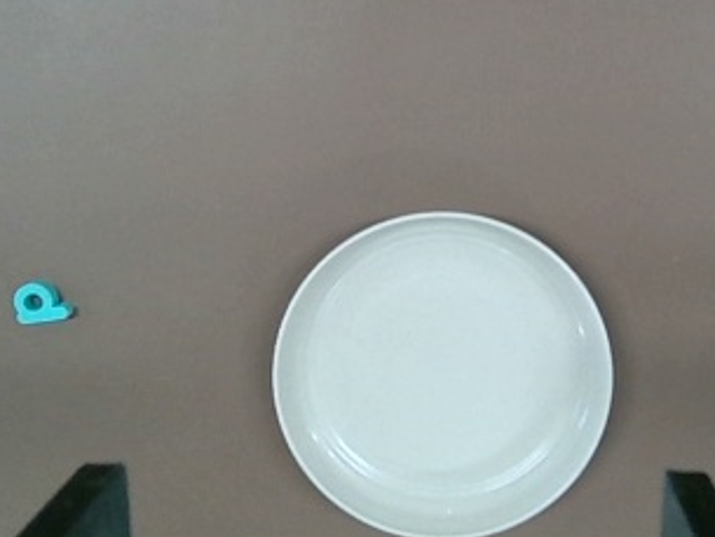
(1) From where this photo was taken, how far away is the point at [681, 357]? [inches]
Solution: 21.2 in
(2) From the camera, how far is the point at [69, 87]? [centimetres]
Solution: 55.5 cm
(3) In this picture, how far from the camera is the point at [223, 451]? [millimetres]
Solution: 590 mm
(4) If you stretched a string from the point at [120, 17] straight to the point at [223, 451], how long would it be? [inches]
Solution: 10.7 in
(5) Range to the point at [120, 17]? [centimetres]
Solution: 54.1 cm
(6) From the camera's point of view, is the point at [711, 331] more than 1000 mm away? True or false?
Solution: false
